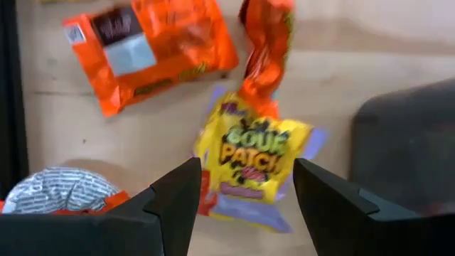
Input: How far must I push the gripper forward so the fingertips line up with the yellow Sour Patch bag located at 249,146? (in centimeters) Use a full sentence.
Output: The fingertips would draw level with the yellow Sour Patch bag located at 249,146 after a forward move of 2.6 centimeters.
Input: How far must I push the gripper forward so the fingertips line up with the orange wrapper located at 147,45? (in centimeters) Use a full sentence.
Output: The fingertips would draw level with the orange wrapper located at 147,45 after a forward move of 3.1 centimeters.
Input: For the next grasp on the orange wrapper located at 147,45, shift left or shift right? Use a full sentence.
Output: The lateral correction needed for the orange wrapper located at 147,45 is to the left.
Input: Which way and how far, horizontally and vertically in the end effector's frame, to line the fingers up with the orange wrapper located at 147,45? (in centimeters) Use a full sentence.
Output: In the end effector's frame, pointing the fingers straight at the orange wrapper located at 147,45 calls for a shift of 5.3 centimeters to the left and 5.6 centimeters up.
